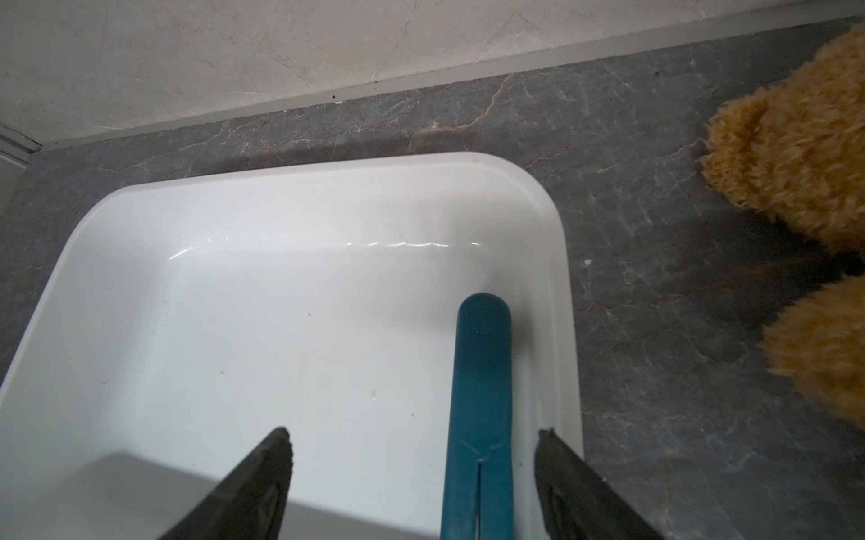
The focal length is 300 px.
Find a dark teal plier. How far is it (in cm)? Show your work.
Position in the image: (479, 473)
Edges: (450, 416), (511, 416)
Span in pixels = 511 - 450 = 61 px
Real span ≈ 3.2 cm
Depth = focal length × real span / span in pixels = 300 × 3.2 / 61 = 15.7 cm
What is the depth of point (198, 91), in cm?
35.3
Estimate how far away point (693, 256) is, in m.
0.18
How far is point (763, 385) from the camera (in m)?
0.16
